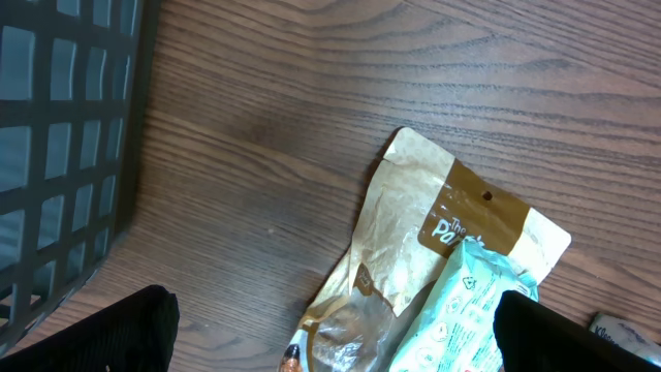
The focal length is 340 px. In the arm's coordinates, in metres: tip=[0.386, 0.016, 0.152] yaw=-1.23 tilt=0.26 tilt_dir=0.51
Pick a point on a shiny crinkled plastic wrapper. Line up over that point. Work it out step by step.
Shiny crinkled plastic wrapper: pixel (432, 206)
Where the gripper would land: (339, 191)
Offset right in the picture ≈ 0.062 m
Offset up in the picture ≈ -0.003 m
Picture right, in the arm's axes = (cos(yaw), sin(yaw)) = (cos(-1.23), sin(-1.23)) = (0.334, -0.942)
Picture up, in the arm's axes = (-sin(yaw), cos(yaw)) = (0.942, 0.334)
Move = offset right × picture right + offset up × picture up = 0.062 × (0.334, -0.942) + (-0.003) × (0.942, 0.334) = (0.018, -0.059) m
Goal = tip + move = (0.386, 0.016) + (0.018, -0.059) = (0.404, -0.043) m
Distance to move = √(0.018² + (-0.059)²) = 0.062 m
Lined up before moving (within 0.02 m)? 0.062 ≥ 0.02, so no
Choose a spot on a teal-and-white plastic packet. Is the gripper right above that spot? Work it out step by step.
Teal-and-white plastic packet: pixel (448, 342)
Where the gripper would land: (339, 191)
Offset right in the picture ≈ 0.072 m
Offset up in the picture ≈ -0.087 m
Picture right, in the arm's axes = (cos(yaw), sin(yaw)) = (cos(-1.23), sin(-1.23)) = (0.334, -0.942)
Picture up, in the arm's axes = (-sin(yaw), cos(yaw)) = (0.942, 0.334)
Move = offset right × picture right + offset up × picture up = 0.072 × (0.334, -0.942) + (-0.087) × (0.942, 0.334) = (-0.058, -0.097) m
Goal = tip + move = (0.386, 0.016) + (-0.058, -0.097) = (0.328, -0.081) m
Distance to move = √((-0.058)² + (-0.097)²) = 0.113 m
Lined up (within 0.02 m)? 0.113 ≥ 0.02, so no
